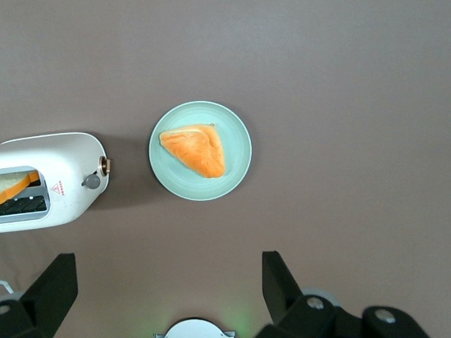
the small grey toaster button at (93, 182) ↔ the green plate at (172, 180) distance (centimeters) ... 18.1
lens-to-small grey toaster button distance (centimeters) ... 50.1
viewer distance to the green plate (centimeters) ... 63.8
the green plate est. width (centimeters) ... 20.3
